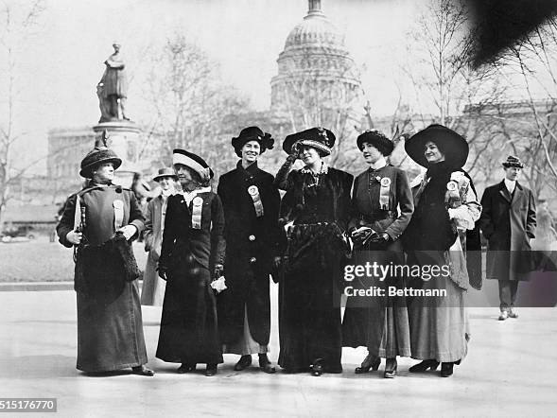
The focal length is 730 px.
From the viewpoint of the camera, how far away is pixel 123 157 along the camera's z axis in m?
8.55

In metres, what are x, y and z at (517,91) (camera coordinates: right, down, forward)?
(2.24, -1.10, 6.84)

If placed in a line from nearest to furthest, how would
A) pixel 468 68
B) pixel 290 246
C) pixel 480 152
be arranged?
pixel 290 246
pixel 468 68
pixel 480 152

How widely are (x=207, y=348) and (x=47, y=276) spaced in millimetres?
5780

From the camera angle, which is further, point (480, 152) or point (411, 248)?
point (480, 152)

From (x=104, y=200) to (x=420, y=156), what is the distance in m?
2.24

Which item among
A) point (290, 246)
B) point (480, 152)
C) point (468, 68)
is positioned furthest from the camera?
point (480, 152)

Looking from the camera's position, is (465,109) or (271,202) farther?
(465,109)

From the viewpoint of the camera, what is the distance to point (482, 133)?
27.3ft

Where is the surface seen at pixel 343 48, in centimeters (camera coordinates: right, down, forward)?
(61, -150, 682)

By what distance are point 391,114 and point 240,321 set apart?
10.5 ft

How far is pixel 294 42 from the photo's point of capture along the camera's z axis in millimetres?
6777

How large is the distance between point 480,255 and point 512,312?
8.42ft

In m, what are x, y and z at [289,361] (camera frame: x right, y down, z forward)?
(0.08, 1.04, 4.97)

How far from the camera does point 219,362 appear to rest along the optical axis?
16.4 ft

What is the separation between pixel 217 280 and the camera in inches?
199

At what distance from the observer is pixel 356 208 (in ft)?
16.7

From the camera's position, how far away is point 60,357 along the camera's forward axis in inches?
218

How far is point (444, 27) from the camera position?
5867mm

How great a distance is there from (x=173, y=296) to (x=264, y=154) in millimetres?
2736

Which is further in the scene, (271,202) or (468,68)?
(468,68)

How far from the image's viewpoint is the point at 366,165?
981 centimetres

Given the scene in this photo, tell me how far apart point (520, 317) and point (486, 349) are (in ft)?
6.27
